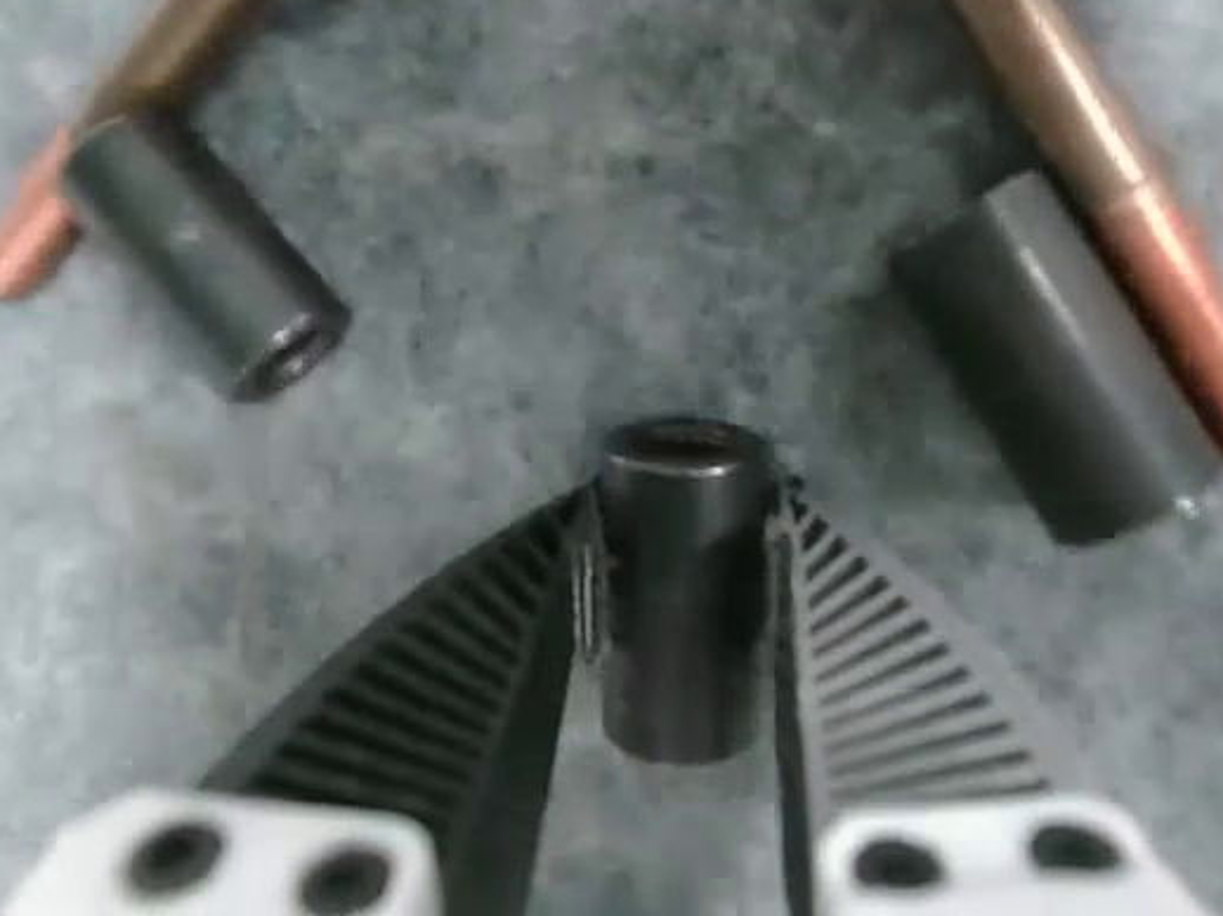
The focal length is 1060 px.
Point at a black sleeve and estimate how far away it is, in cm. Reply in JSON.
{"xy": [681, 643], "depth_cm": 11.7}
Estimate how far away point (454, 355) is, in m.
0.136
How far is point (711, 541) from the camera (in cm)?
11.5
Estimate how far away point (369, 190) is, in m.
0.138
